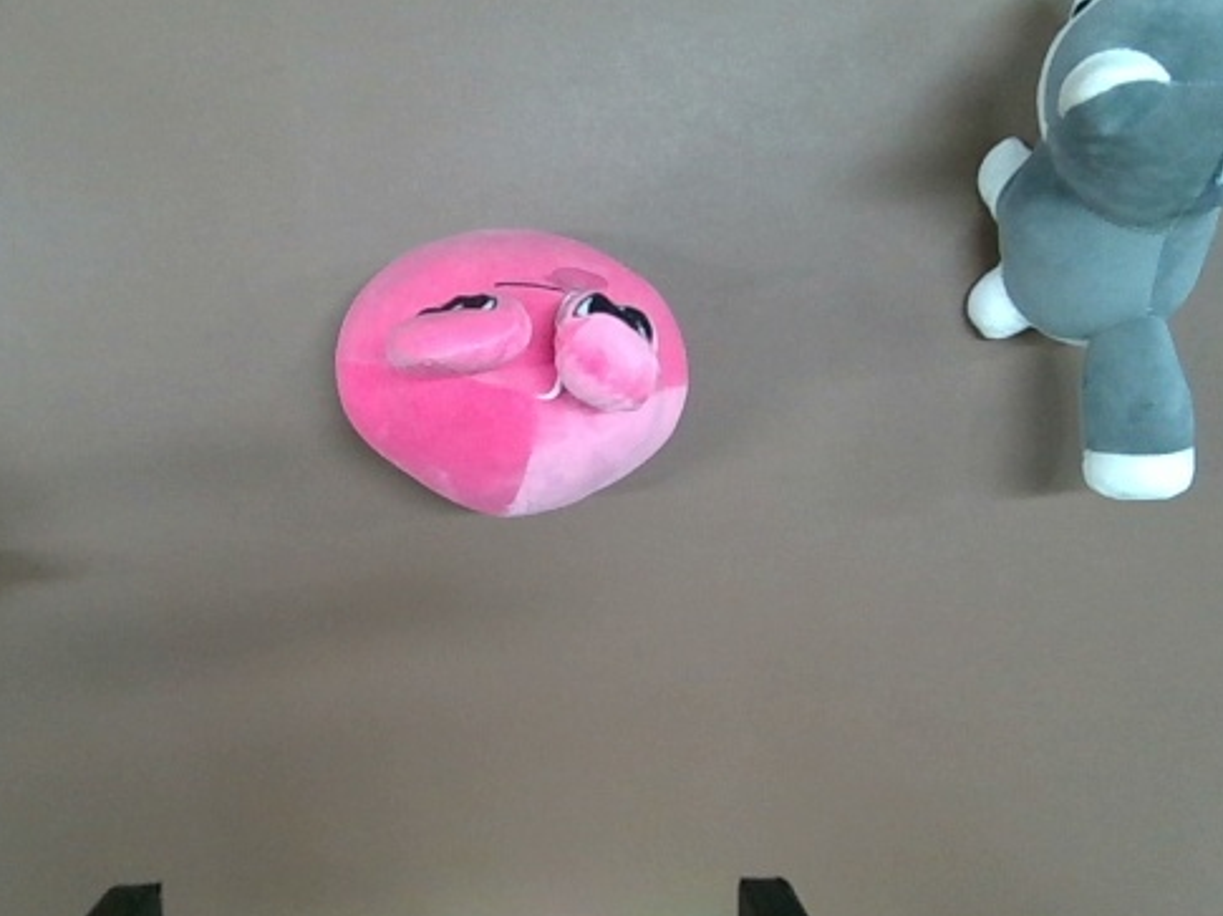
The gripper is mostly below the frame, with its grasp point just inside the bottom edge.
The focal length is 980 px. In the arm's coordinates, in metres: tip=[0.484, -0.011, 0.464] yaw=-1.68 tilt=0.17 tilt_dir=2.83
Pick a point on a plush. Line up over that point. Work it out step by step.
Plush: pixel (508, 362)
Going straight down, the gripper lands at: (511, 477)
Offset right in the picture ≈ 0.000 m
Offset up in the picture ≈ 0.062 m
Picture right, in the arm's axes = (cos(yaw), sin(yaw)) = (cos(-1.68), sin(-1.68)) = (-0.109, -0.994)
Picture up, in the arm's axes = (-sin(yaw), cos(yaw)) = (0.994, -0.109)
Move = offset right × picture right + offset up × picture up = 0.000 × (-0.109, -0.994) + 0.062 × (0.994, -0.109) = (0.062, -0.007) m
New position = tip + move = (0.484, -0.011) + (0.062, -0.007) = (0.546, -0.018) m
Distance to move = √(0.062² + (-0.007)²) = 0.062 m
Already lined up (within 0.02 m)? 0.062 ≥ 0.02, so no
